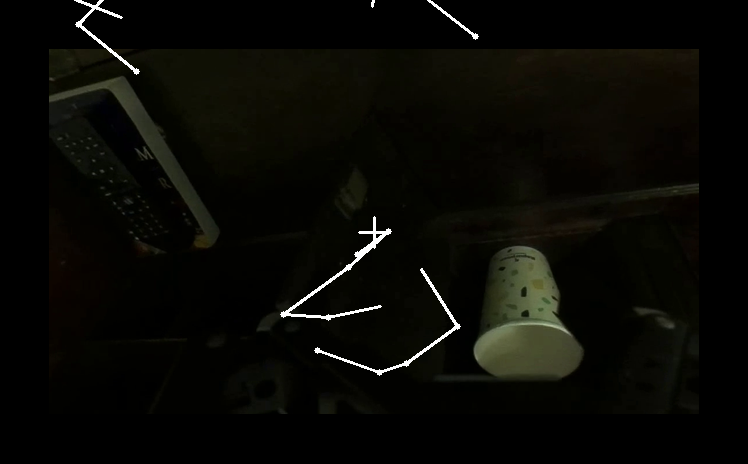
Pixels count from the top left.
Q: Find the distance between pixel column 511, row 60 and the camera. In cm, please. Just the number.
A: 33.2
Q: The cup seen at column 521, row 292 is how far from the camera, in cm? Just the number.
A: 37.4
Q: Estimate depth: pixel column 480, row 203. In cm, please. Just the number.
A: 42.3
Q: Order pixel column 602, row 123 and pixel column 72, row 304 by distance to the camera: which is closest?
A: pixel column 602, row 123
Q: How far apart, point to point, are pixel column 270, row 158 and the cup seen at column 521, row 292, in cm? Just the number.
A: 27.5
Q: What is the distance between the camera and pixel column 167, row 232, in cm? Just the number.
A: 45.5
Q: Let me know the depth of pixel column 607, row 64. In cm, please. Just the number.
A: 32.1
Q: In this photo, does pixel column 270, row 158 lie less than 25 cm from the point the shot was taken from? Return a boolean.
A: false
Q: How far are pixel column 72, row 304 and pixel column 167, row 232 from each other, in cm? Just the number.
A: 14.4
